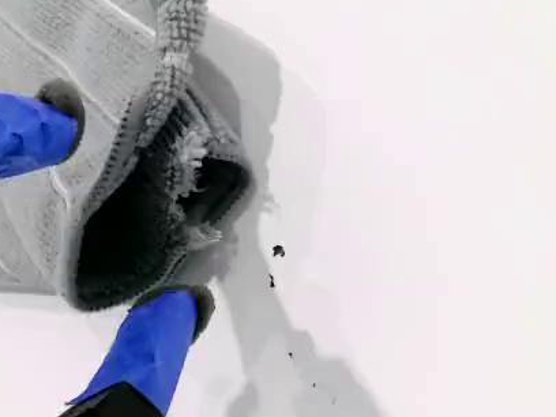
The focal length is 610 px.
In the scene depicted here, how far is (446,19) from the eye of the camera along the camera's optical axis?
15.2 cm

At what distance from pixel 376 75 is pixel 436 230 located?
43 mm

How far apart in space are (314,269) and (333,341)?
19mm

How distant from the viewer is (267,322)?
0.171 meters

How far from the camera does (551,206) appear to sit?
0.136m

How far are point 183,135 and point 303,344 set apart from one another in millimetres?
64

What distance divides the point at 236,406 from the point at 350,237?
0.059 m

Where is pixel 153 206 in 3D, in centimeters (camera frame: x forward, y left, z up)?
(15.6, 3.2, 0.1)

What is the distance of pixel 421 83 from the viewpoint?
0.505 feet

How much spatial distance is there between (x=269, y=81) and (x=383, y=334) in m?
0.077

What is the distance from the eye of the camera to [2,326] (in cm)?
23.4

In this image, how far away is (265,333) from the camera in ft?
0.560

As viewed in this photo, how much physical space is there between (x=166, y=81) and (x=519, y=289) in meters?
0.091

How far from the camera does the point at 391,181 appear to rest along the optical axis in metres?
0.155

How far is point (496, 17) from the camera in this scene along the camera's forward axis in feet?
0.480

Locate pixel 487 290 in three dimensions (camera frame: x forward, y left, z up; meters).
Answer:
(0.142, -0.047, -0.019)

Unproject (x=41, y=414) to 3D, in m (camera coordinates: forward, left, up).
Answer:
(0.215, 0.085, -0.074)

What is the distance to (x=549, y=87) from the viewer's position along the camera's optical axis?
0.456ft
